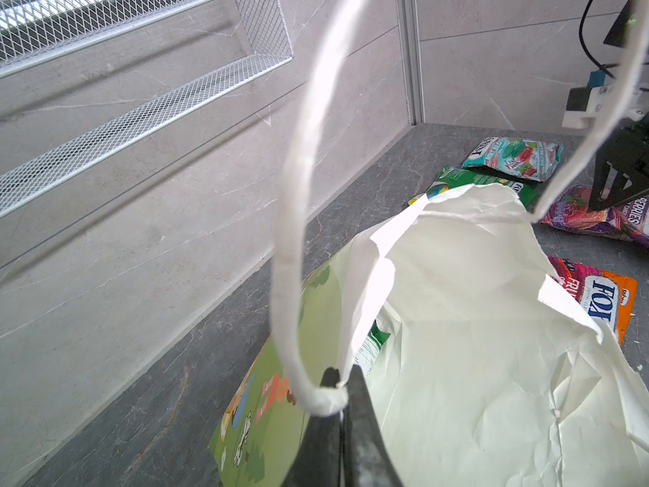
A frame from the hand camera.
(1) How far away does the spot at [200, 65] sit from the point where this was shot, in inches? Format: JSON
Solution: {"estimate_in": 16.1}
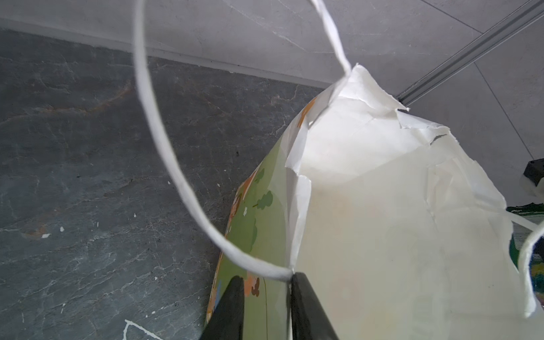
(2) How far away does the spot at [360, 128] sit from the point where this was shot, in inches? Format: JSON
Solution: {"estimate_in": 7.4}
